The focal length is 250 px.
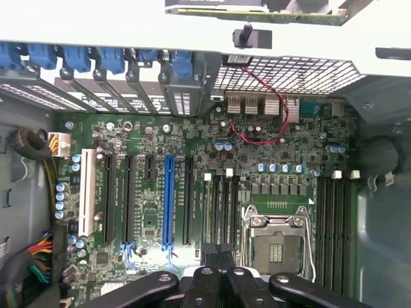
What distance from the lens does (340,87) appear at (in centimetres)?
21.8

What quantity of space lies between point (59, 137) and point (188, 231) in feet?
0.515

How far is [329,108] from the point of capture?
0.868 ft

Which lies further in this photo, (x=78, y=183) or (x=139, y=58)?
(x=78, y=183)

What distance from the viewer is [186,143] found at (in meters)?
0.270

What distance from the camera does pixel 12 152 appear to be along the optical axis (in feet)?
0.673

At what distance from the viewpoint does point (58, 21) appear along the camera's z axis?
0.115 meters

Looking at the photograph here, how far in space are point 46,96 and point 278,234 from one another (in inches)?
9.98

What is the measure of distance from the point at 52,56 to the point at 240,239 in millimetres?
230

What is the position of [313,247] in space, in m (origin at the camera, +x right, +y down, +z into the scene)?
(0.119, 0.099, 0.275)

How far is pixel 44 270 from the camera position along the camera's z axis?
0.748ft

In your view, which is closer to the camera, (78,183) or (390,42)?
(390,42)

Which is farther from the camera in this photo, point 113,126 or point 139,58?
point 113,126

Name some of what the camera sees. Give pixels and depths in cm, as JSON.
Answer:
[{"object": "motherboard", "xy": [155, 155], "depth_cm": 26.7}, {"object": "CPU socket", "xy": [276, 234], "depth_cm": 26.9}]

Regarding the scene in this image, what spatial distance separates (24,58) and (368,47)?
204 millimetres

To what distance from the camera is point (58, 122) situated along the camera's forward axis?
0.860 feet

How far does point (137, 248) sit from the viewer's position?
10.39 inches

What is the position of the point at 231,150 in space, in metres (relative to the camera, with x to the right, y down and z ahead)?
(0.028, -0.007, 0.272)
